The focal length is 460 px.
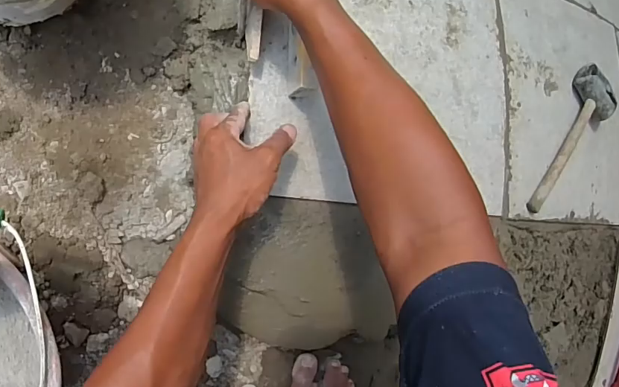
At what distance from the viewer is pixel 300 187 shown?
1.771 ft

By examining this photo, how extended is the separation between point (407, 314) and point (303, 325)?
11.37 inches

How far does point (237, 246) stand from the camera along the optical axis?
0.526m

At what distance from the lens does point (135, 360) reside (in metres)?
0.311

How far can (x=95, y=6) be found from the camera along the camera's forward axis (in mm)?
530

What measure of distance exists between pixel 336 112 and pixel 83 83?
352mm

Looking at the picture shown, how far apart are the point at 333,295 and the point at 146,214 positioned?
26.1 centimetres

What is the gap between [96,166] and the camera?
0.529 m

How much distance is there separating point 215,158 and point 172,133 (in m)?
0.183

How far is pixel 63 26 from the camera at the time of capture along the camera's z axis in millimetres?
515

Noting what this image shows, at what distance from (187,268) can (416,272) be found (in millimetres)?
177

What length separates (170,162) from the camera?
1.853ft

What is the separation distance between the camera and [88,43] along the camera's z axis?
0.527m

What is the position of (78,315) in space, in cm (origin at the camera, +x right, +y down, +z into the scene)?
(-28.5, 16.4, 52.0)

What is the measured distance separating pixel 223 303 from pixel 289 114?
9.32 inches

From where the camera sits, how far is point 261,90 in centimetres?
52.1

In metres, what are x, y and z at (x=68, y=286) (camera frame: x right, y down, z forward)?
(-0.295, 0.124, 0.512)

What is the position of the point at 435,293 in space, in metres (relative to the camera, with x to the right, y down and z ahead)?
(0.081, 0.062, 0.275)
